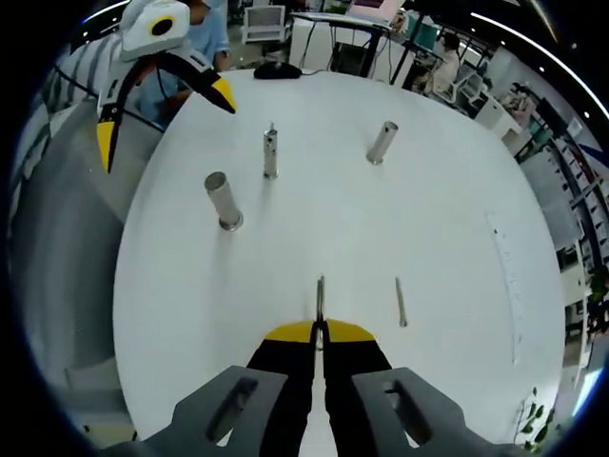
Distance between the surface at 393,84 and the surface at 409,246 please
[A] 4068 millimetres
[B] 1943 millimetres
[B] 1943 millimetres
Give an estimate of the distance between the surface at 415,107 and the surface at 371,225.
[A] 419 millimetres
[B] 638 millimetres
[A] 419 millimetres
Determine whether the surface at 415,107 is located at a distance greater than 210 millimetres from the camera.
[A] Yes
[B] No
[A] Yes
